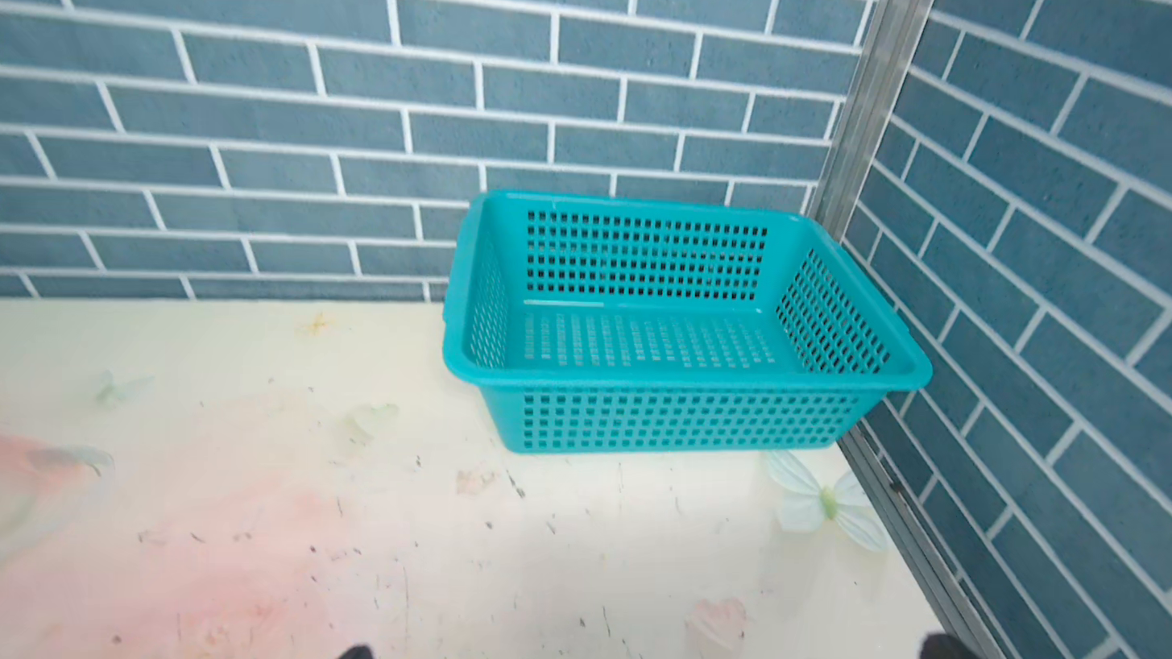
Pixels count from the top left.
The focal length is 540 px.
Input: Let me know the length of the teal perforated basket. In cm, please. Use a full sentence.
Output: Lengthwise, the teal perforated basket comes in at around 35.4 cm.
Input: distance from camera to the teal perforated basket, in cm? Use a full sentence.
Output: In camera coordinates, the teal perforated basket has a depth of 57.2 cm.
